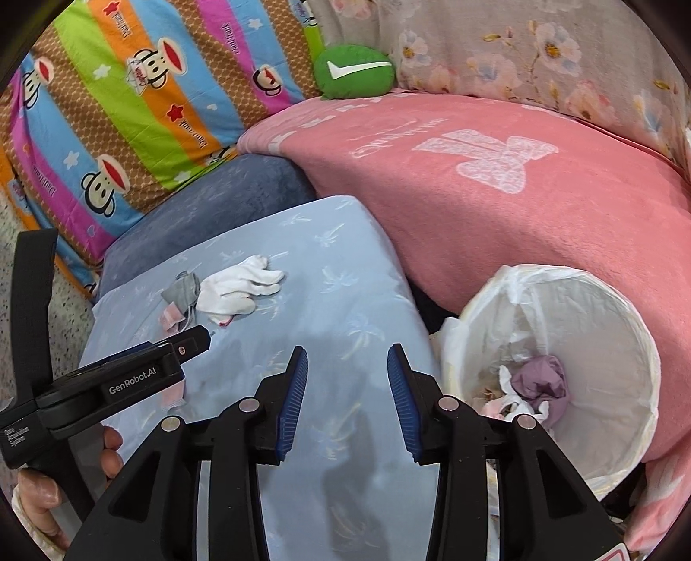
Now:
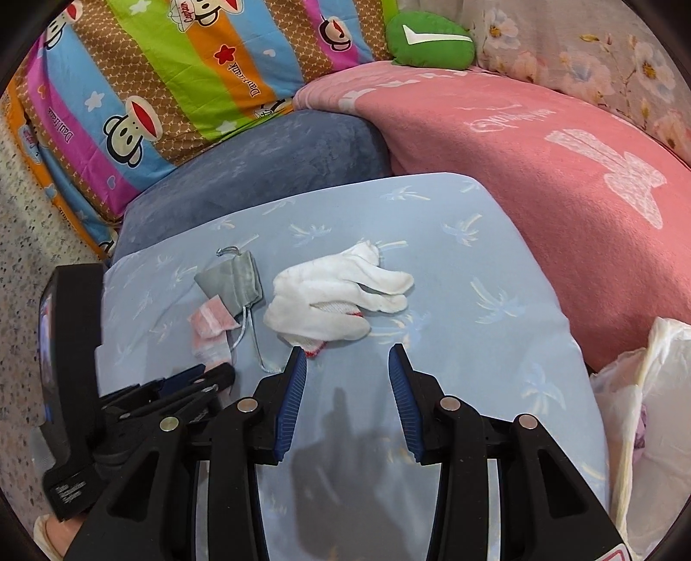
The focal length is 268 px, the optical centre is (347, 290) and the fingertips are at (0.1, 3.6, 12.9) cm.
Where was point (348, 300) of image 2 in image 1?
[242, 290]
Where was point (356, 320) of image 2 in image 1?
[245, 301]
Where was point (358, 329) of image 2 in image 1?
[246, 305]
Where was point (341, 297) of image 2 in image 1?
[238, 289]
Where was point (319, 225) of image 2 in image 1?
[237, 250]
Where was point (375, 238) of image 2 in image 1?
[268, 253]
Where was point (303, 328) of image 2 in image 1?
[216, 308]
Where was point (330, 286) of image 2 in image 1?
[232, 283]
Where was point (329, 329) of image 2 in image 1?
[230, 308]
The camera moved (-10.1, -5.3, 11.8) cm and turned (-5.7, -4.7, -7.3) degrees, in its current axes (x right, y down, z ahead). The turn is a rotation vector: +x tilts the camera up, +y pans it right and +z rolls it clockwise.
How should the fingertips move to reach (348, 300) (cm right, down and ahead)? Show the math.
In image 1: (242, 290)
Lens distortion: too large to triangulate
Depth ≈ 20.0 cm
Right of the camera = (x - centre x) * depth / focal length = (348 - 347) * 20.0 / 268 = 0.1 cm
Down from the camera = (y - centre y) * depth / focal length = (300 - 290) * 20.0 / 268 = 0.7 cm
Offset = (right, down, depth) - fingertips = (0.1, 0.7, 20.0) - (0.1, 3.6, 12.9) = (0.0, -2.9, 7.1) cm
Between the fingers? no
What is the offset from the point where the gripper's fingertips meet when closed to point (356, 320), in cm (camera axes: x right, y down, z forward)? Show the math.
In image 1: (245, 301)
Lens distortion: too large to triangulate
Depth ≈ 19.3 cm
Right of the camera = (x - centre x) * depth / focal length = (356 - 347) * 19.3 / 268 = 0.6 cm
Down from the camera = (y - centre y) * depth / focal length = (320 - 290) * 19.3 / 268 = 2.2 cm
Offset = (right, down, depth) - fingertips = (0.6, 2.2, 19.3) - (0.1, 3.6, 12.9) = (0.5, -1.4, 6.4) cm
Between the fingers? no
